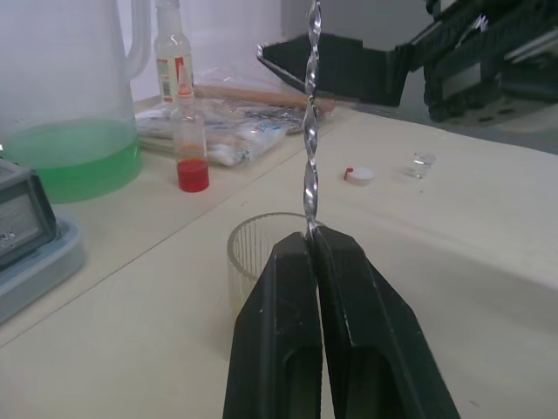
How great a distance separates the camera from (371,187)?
17.28 inches

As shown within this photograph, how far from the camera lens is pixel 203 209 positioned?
389 millimetres

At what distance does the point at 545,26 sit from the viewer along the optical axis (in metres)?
0.102

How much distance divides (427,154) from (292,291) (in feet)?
1.622

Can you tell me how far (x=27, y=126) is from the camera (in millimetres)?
342

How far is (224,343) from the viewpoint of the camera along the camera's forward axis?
24.6 centimetres

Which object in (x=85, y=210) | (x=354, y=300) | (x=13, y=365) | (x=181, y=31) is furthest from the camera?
(x=181, y=31)

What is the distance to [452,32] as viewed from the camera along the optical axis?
0.137 metres

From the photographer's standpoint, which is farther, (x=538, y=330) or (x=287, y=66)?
(x=538, y=330)

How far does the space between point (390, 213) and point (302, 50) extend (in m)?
0.280

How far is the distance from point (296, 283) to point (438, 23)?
5.54 inches

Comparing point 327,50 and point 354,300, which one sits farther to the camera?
point 327,50

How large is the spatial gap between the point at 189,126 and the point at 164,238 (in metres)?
0.130

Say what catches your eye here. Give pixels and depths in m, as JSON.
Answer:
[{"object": "small white cap", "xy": [357, 174], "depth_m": 0.447}, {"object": "long spoon", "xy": [309, 131], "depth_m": 0.112}]

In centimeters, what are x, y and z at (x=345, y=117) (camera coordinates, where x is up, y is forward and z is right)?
(17.7, 65.6, 12.8)

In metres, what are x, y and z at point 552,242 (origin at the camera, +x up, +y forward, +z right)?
(-0.033, 0.350, 0.284)

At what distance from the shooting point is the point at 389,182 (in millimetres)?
448

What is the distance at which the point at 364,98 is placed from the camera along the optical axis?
15.9cm
